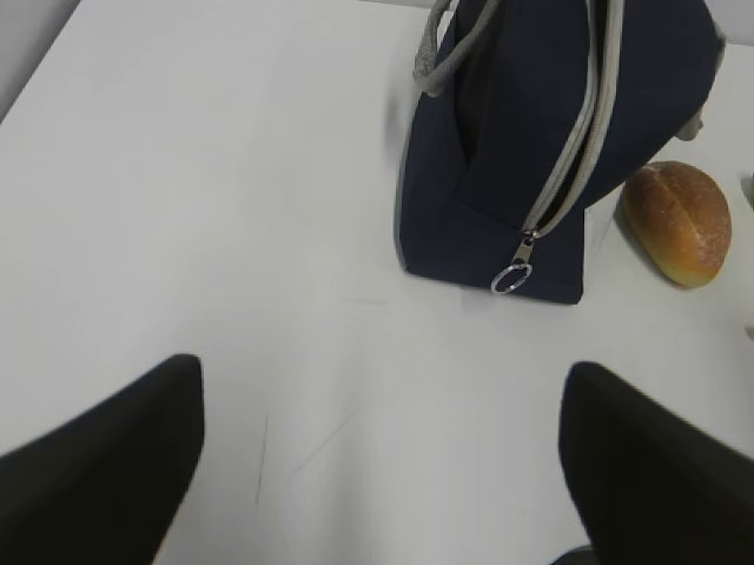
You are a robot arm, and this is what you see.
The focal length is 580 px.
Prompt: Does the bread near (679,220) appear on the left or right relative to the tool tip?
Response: right

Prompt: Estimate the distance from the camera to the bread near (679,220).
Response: 0.440 m

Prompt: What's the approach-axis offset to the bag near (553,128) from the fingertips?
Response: 0.204 m

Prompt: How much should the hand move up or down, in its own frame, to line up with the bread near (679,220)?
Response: 0.055 m down

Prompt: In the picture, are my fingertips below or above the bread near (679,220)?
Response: below

